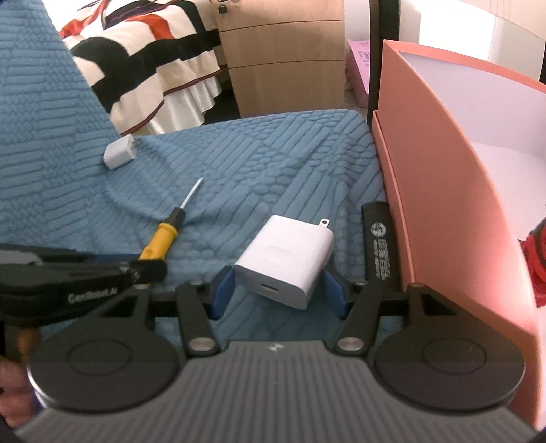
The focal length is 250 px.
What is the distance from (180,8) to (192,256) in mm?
777

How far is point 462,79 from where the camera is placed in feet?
0.641

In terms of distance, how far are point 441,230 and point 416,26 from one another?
1101mm

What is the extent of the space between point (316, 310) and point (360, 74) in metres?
1.037

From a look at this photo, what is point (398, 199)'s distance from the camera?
0.192m

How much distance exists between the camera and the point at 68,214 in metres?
0.239

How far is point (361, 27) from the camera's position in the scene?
3.060 ft

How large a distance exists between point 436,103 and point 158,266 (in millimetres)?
203

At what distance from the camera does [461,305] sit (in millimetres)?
81

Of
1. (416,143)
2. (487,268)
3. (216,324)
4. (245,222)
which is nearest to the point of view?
(487,268)

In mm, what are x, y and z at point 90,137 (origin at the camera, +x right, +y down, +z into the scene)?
(-267, -102, 280)

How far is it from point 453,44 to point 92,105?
0.929m

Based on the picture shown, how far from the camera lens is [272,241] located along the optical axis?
146mm

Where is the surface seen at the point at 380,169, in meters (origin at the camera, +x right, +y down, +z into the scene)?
(0.108, -0.042, 0.249)

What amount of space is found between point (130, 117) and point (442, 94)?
1.628 feet

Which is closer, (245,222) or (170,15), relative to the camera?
(245,222)

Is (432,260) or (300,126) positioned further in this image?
(300,126)

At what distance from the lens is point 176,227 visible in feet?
0.719

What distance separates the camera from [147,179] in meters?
0.283

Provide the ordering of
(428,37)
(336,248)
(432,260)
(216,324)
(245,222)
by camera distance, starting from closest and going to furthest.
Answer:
1. (432,260)
2. (216,324)
3. (336,248)
4. (245,222)
5. (428,37)

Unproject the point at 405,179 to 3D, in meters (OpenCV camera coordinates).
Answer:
(0.098, -0.023, 0.176)

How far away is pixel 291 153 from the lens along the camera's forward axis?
0.275 m
